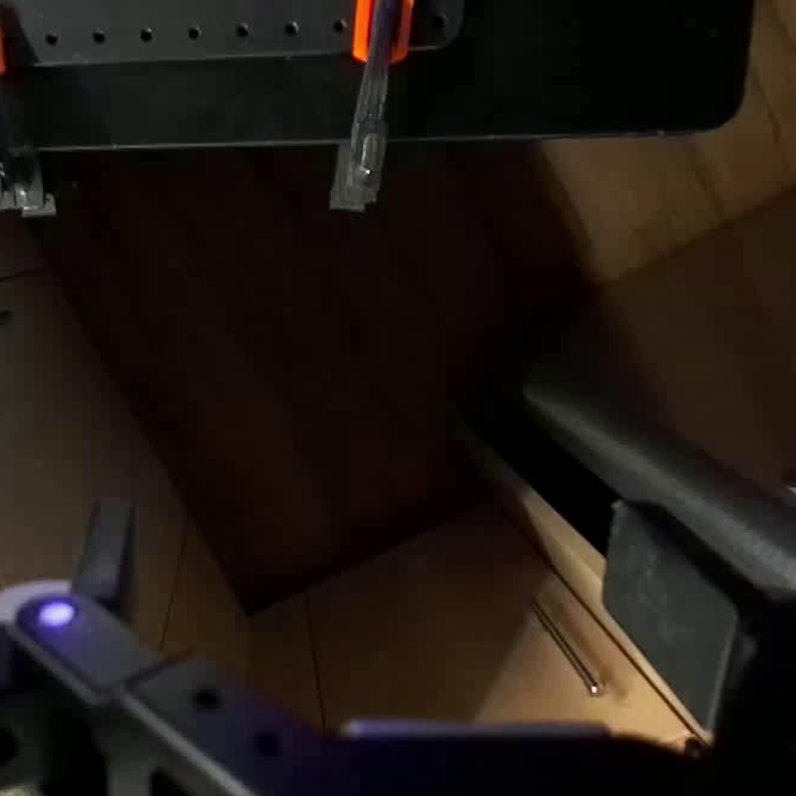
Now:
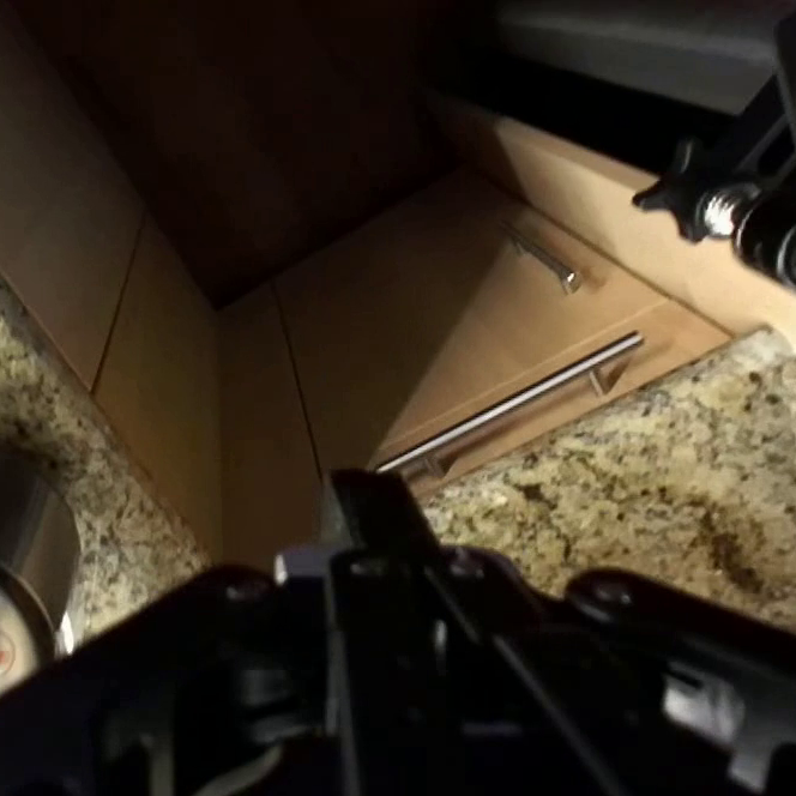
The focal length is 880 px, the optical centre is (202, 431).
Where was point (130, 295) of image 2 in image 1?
[169, 643]
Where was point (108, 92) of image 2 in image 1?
[163, 405]
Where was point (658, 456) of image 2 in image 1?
out of view
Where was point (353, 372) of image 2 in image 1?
hidden
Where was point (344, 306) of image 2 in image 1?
[373, 645]
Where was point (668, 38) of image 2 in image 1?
[677, 494]
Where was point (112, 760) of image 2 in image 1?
on the gripper
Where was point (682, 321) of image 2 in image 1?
hidden
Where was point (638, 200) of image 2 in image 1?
hidden
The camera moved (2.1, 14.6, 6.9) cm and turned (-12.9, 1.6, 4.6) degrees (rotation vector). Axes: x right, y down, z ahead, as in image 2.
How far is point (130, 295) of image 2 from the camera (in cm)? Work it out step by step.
Same point in image 1: (169, 643)
Lens distortion: small
With the camera's turn undone = (169, 643) rotated by (12.9, -1.6, -4.6) degrees = (154, 444)
Parallax in y = 444 - 295 = 149 px
Pixels from centre = 444 - 431 = 13 px
Depth = (focal length · move down - pixels from centre · move ahead) / parallax = (880 · 14.6 - 13 · 6.9) / 149 = (12848 - 89.7) / 149 = 12758.3 / 149 = 85.6 cm
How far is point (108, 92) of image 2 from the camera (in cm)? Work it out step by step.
Same point in image 1: (163, 405)
Lens distortion: small
With the camera's turn undone = (163, 405) rotated by (12.9, -1.6, -4.6) degrees = (126, 206)
Parallax in y = 206 - 92 = 114 px
Pixels from centre = 206 - 431 = -225 px
Depth = (focal length · move down - pixels from centre · move ahead) / parallax = (880 · 14.6 - (-225) · 6.9) / 114 = (12848 - (-1552.5)) / 114 = 14400.5 / 114 = 126.3 cm
